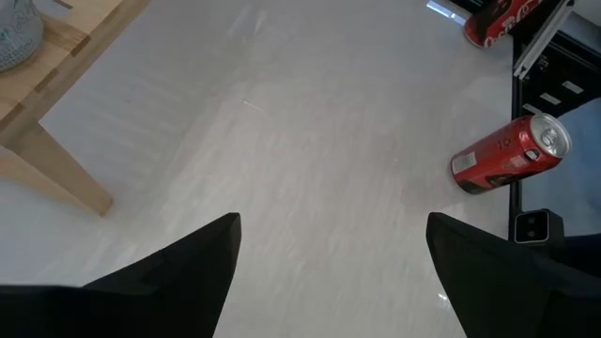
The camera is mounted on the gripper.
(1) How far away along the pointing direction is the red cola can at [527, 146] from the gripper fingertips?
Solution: Approximately 8.5 inches.
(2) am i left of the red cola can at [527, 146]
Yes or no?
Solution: Yes.
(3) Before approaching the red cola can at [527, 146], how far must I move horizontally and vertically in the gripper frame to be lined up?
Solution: Right: 9.0 inches, then down: 1.2 inches.
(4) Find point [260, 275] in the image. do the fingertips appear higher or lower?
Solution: Higher.
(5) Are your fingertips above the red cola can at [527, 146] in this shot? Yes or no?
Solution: No.
